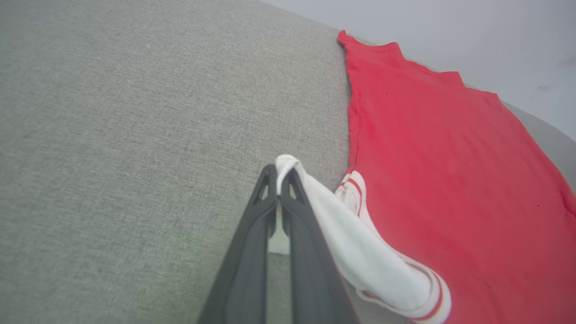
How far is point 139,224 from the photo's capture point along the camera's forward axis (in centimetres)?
13.6

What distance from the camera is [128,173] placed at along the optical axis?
0.148 metres

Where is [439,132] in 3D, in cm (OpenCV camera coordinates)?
(18.7, -2.9, 26.2)

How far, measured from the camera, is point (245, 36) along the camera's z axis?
0.885 ft

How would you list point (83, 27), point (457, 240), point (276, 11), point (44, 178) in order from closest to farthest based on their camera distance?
point (44, 178), point (457, 240), point (83, 27), point (276, 11)

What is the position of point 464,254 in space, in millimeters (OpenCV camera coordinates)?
(148, 82, 176)

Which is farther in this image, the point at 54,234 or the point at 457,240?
the point at 457,240

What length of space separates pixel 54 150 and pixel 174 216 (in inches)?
3.71

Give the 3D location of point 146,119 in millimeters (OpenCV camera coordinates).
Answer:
(-107, -28, 169)

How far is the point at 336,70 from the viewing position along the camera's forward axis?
0.278 metres

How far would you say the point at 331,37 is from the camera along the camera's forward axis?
34.2 cm

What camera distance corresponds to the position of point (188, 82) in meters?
0.200

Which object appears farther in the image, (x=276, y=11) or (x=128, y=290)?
(x=276, y=11)

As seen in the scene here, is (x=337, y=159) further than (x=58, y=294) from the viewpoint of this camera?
Yes

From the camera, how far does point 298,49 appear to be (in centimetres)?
28.5

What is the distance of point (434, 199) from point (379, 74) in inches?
7.03

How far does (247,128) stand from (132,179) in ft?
0.299

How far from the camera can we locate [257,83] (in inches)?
8.74

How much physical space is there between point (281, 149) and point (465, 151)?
8.89 inches

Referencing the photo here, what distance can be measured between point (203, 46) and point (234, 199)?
17.8 centimetres

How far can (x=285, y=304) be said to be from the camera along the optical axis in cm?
13.8

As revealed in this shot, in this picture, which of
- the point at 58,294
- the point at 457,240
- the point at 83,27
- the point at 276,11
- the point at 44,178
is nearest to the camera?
the point at 58,294

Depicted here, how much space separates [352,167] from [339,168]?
0.011m
